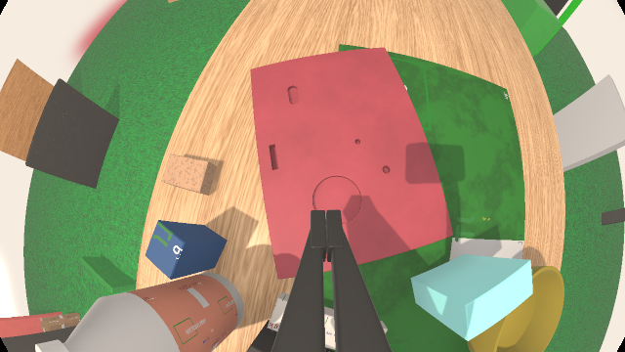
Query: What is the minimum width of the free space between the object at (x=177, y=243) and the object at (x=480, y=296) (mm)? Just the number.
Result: 162
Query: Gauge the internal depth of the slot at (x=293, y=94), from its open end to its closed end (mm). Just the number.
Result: 4
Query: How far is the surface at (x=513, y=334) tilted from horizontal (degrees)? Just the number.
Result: 0
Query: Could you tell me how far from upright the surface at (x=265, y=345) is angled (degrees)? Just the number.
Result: 0
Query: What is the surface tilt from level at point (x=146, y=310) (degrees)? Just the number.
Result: 90
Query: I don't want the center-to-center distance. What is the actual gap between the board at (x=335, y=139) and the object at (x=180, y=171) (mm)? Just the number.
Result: 45
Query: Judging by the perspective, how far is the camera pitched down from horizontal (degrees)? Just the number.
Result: 75
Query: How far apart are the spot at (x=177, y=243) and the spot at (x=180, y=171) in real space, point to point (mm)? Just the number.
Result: 88
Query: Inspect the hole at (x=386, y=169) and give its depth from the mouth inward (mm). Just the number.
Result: 6
